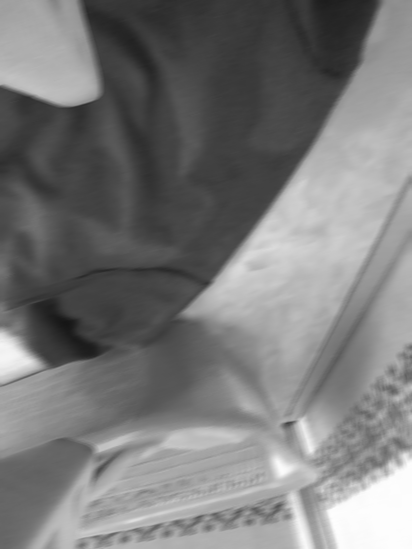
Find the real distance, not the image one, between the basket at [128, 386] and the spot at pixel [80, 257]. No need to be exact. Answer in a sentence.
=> The straight-line distance between the basket at [128, 386] and the spot at pixel [80, 257] is 93 millimetres.
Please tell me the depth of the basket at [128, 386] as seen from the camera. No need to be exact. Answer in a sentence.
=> Judging by eye, the basket at [128, 386] is 226 millimetres from the camera.
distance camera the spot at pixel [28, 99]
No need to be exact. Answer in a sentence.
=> Looking through the camera, the spot at pixel [28, 99] is about 140 millimetres away.
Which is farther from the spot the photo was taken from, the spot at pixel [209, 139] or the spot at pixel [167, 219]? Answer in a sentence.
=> Seen from the camera, of the spot at pixel [209, 139] and the spot at pixel [167, 219] the further one is the spot at pixel [167, 219].
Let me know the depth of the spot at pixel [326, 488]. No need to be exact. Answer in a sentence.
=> The spot at pixel [326, 488] lies at roughly 461 millimetres from the camera.
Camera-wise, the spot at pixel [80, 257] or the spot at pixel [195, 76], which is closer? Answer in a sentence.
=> Comparing the spot at pixel [80, 257] with the spot at pixel [195, 76], the nearer to the camera is the spot at pixel [195, 76].
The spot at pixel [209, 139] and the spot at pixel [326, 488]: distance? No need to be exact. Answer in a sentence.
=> The spot at pixel [209, 139] and the spot at pixel [326, 488] are 502 millimetres apart.
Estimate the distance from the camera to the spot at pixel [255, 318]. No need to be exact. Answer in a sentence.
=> Looking through the camera, the spot at pixel [255, 318] is about 287 millimetres away.
